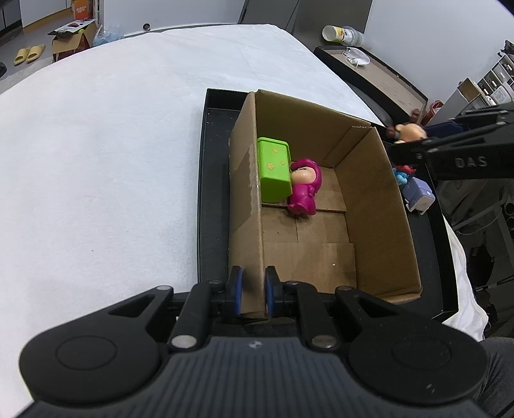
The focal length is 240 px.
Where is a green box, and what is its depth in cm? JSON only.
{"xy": [273, 156], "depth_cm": 23.3}
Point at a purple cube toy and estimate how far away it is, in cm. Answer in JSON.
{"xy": [418, 195], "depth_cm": 32.6}
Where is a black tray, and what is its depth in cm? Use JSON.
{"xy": [438, 302], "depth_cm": 30.4}
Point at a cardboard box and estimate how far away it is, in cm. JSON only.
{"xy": [357, 240], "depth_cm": 26.6}
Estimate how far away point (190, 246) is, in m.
0.234
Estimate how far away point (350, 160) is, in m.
0.285
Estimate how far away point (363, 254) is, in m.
0.254
